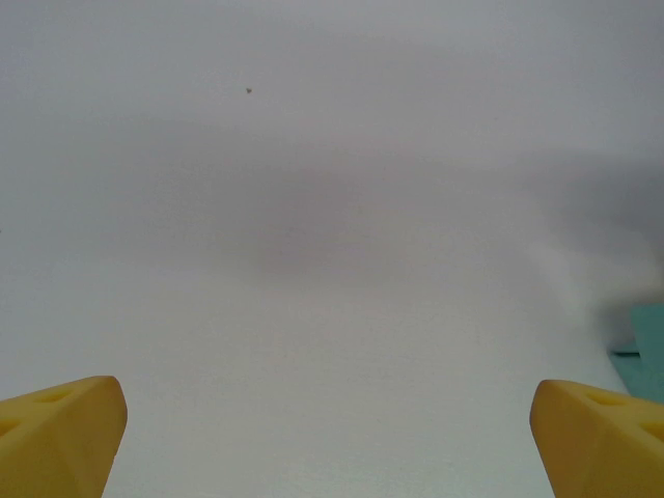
What's the distance to point column 309, row 270 from the camera position?
1. 67 centimetres 2. 27 centimetres 3. 107 centimetres 4. 42 centimetres
Answer: 2. 27 centimetres
How far back from the lens is point column 81, row 384?
1. 2 centimetres 2. 9 centimetres 3. 3 centimetres 4. 5 centimetres
Answer: 2. 9 centimetres
What's the camera depth reading for point column 77, row 223?
1. 26 centimetres 2. 16 centimetres
Answer: 1. 26 centimetres
At what distance from the camera does point column 341, row 303 appear?
1. 44 centimetres 2. 16 centimetres 3. 9 centimetres 4. 26 centimetres
Answer: 4. 26 centimetres
depth of point column 541, row 245
1. 14 centimetres 2. 29 centimetres 3. 6 centimetres 4. 61 centimetres
Answer: 2. 29 centimetres
Distance of point column 94, row 176 from the lens?
1. 13 centimetres 2. 27 centimetres
Answer: 2. 27 centimetres
How much distance separates the camera from point column 405, row 375?
1. 53 centimetres 2. 26 centimetres
Answer: 2. 26 centimetres
